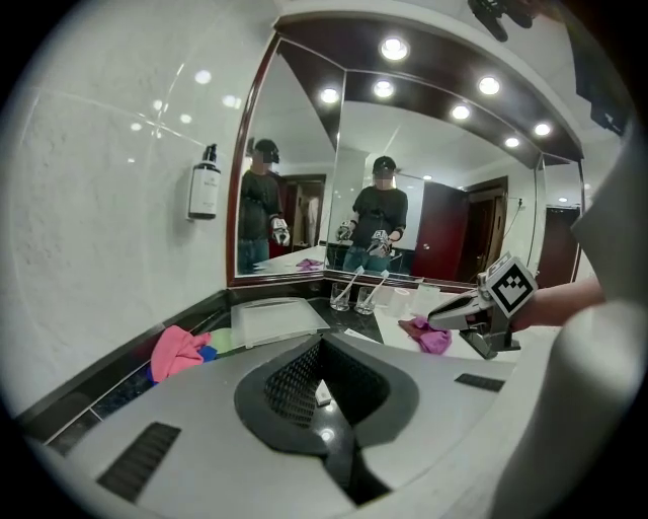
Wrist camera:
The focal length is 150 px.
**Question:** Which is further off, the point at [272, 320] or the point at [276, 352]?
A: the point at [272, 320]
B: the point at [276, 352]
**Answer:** A

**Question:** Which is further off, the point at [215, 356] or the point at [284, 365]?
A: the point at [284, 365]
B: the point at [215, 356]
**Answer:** B

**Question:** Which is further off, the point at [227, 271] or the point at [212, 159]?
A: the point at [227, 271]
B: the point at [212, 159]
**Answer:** A

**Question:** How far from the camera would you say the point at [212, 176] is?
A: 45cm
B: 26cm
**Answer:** B

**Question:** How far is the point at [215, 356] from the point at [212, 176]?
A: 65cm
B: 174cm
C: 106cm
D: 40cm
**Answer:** D

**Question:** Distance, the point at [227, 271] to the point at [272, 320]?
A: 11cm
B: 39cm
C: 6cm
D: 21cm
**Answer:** D

